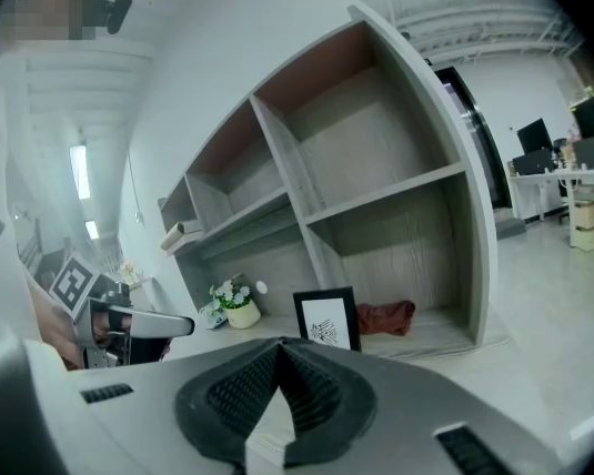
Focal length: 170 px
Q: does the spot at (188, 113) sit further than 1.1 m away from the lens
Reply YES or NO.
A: NO
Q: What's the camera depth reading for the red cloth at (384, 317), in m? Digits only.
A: 0.318
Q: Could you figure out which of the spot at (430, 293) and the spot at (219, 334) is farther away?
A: spot at (219, 334)
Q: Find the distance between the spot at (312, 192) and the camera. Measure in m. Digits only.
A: 0.347
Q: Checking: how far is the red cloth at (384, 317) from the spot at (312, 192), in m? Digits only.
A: 0.310
